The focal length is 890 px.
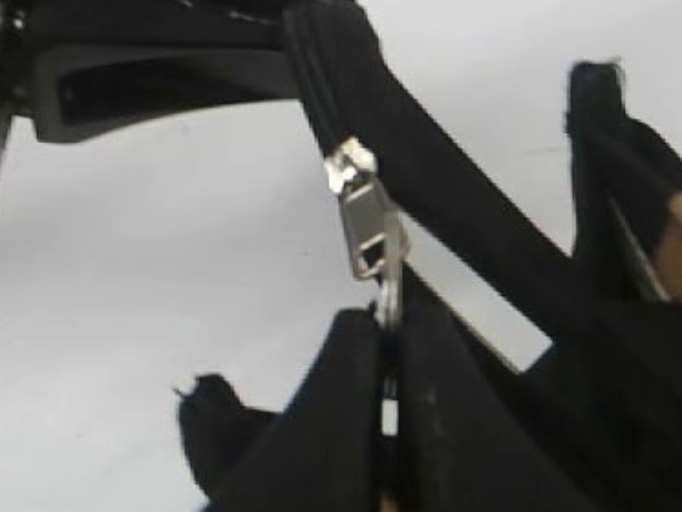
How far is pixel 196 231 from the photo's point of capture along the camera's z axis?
16.06 inches

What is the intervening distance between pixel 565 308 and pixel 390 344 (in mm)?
53

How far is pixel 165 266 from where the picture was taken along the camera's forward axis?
0.406 m

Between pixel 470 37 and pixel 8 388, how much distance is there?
25.5 centimetres

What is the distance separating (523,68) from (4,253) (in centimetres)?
25.7

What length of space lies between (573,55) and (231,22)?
233 millimetres

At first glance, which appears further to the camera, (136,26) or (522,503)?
(136,26)

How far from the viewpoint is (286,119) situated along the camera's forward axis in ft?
1.368

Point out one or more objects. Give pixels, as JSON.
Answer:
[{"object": "zipper", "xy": [417, 167]}]

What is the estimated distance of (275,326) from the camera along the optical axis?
0.373 metres

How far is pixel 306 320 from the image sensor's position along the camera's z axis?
369 millimetres

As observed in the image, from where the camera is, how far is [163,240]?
0.412 metres

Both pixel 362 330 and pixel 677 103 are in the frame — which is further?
pixel 677 103

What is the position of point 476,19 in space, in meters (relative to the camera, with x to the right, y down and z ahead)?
(0.062, -0.109, 0.406)

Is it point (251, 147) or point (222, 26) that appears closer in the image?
point (222, 26)

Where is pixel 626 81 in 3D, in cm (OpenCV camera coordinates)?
(12.0, -7.3, 36.6)

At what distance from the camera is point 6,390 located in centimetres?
40.5

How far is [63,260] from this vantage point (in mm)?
426
